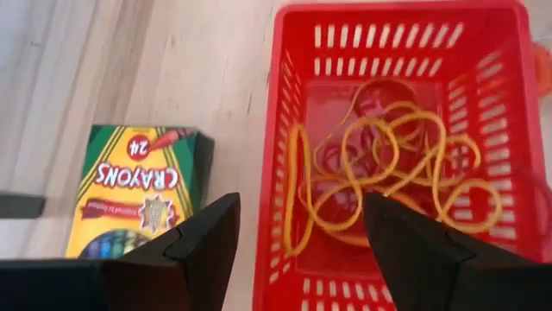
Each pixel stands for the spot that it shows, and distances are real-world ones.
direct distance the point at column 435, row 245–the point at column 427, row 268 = 7 millimeters.
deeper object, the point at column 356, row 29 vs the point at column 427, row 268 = The point at column 356, row 29.
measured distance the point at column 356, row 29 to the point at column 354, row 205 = 98 millimeters.
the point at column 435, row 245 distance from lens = 65 millimeters.
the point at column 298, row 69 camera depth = 169 millimeters.
